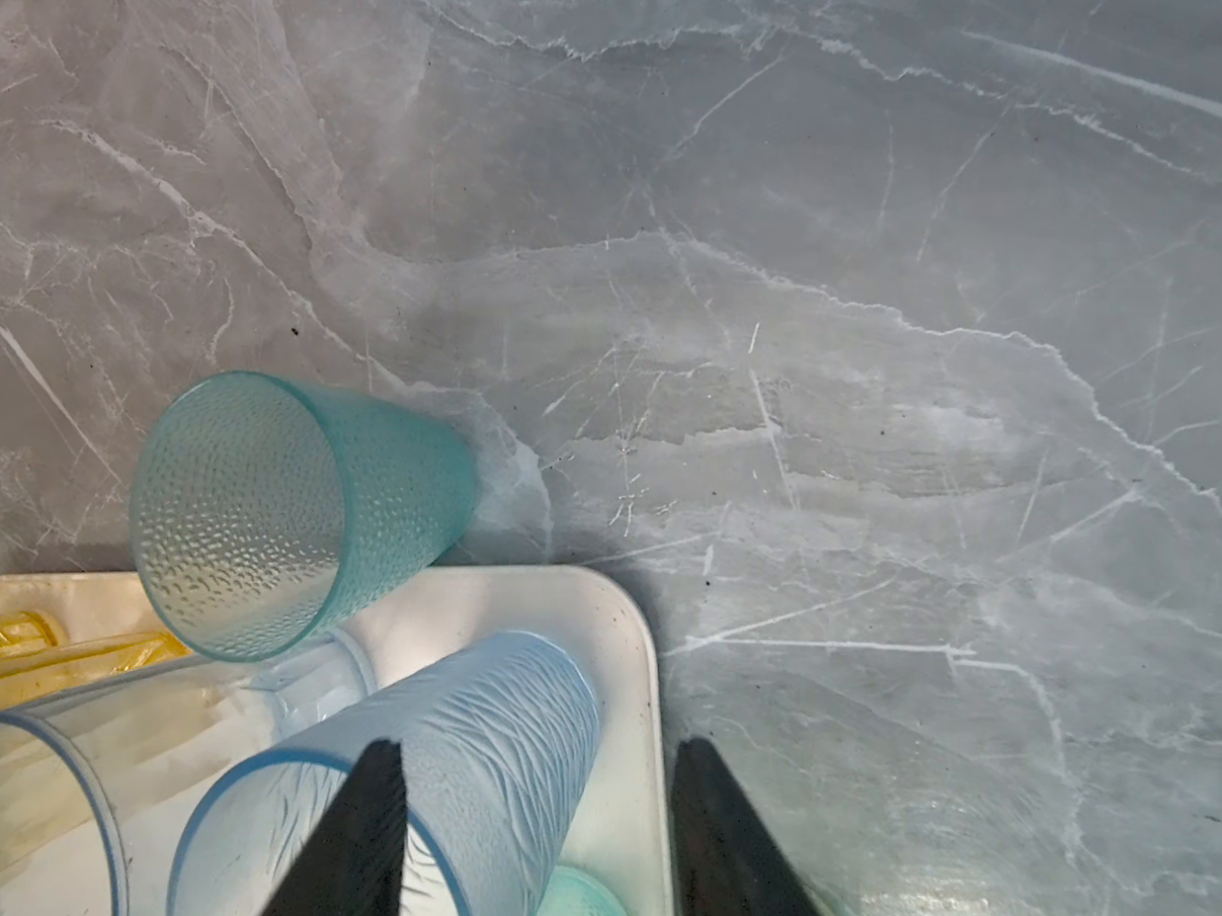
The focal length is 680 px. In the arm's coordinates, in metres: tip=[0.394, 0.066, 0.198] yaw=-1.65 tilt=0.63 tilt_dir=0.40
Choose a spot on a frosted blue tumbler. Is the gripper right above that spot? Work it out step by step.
Frosted blue tumbler: pixel (306, 492)
Going straight down, the gripper lands at: (692, 561)
Offset right in the image ≈ -0.095 m
Offset up in the image ≈ 0.031 m
Image right, in the arm's axes = (cos(yaw), sin(yaw)) = (cos(-1.65), sin(-1.65)) = (-0.079, -0.997)
Image up, in the arm's axes = (-sin(yaw), cos(yaw)) = (0.997, -0.079)
Move = offset right × image right + offset up × image up = -0.095 × (-0.079, -0.997) + 0.031 × (0.997, -0.079) = (0.038, 0.092) m
New position = tip + move = (0.394, 0.066) + (0.038, 0.092) = (0.432, 0.158) m
Distance to move = √(0.038² + 0.092²) = 0.100 m
Lined up (within 0.02 m)? 0.100 ≥ 0.02, so no
